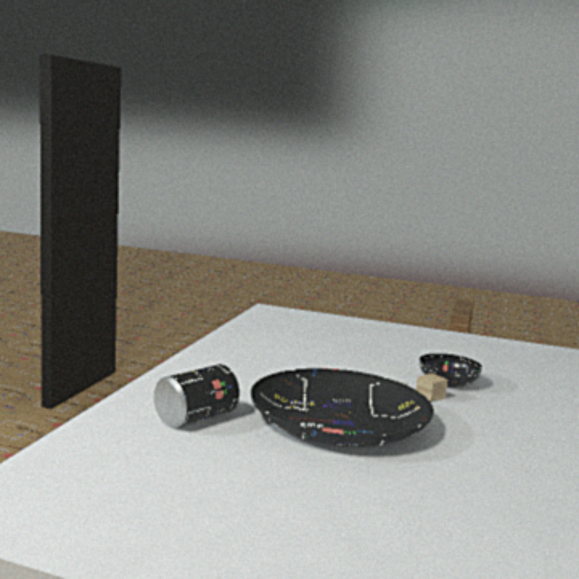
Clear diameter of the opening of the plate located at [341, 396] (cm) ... 26.5
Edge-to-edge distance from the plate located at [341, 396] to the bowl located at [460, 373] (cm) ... 10.6
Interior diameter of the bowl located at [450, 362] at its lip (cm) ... 10.6
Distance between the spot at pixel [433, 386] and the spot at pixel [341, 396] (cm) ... 15.0
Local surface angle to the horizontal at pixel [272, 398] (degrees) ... 32
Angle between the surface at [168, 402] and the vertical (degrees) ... 0
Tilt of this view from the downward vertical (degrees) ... 78
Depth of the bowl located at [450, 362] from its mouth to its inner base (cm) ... 3.1
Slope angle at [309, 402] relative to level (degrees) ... 2
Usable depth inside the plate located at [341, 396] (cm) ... 3.4
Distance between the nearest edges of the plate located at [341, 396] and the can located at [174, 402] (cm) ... 1.5
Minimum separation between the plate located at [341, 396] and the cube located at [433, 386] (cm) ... 5.4
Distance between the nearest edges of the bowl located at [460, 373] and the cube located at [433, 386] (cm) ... 1.7
